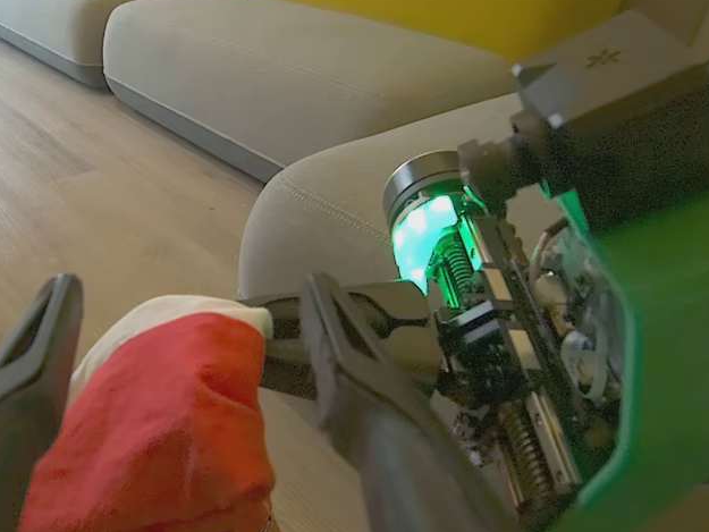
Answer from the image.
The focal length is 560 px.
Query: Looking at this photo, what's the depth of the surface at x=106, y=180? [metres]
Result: I'd say 1.328 metres.
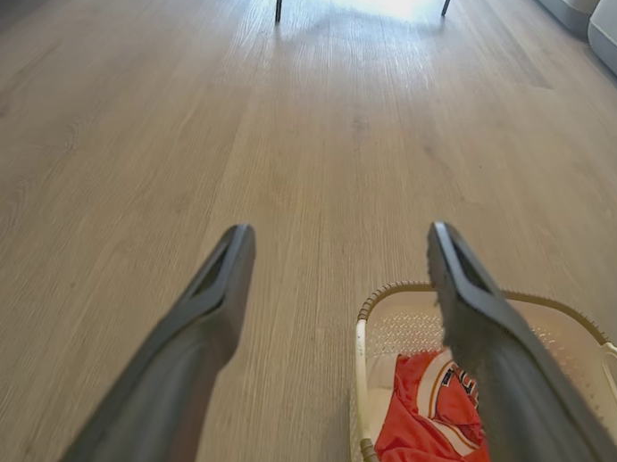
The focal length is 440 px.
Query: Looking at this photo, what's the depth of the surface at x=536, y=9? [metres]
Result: I'd say 1.862 metres.
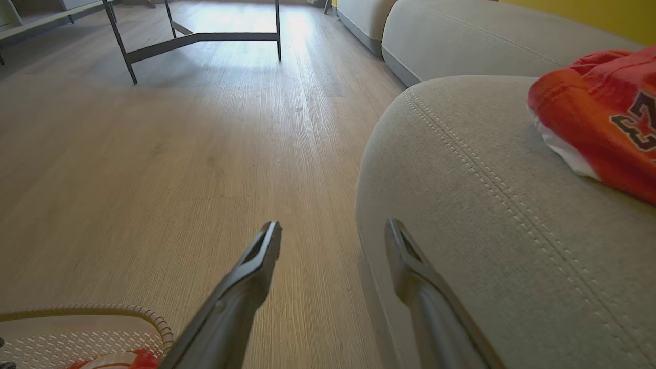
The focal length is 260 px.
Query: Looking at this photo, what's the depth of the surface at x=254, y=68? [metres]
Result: I'd say 1.309 metres.
